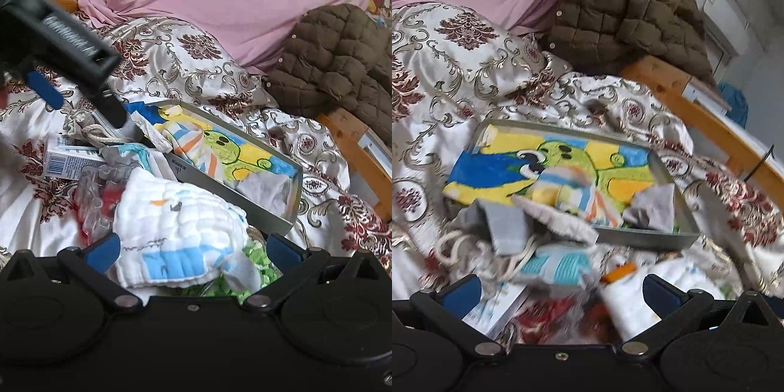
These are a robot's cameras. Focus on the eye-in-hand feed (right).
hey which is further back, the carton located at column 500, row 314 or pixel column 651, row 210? Pixel column 651, row 210, by depth.
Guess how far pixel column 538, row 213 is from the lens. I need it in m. I'd estimate 0.243 m.
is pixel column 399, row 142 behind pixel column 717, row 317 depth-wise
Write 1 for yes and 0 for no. 1
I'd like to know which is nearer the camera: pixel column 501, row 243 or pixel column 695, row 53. pixel column 501, row 243
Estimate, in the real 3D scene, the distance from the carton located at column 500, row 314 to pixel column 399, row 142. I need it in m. My estimate is 0.319 m.
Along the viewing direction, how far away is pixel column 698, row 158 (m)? Close to 0.568 m.
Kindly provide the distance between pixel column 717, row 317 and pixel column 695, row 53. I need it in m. Estimated: 1.004 m.
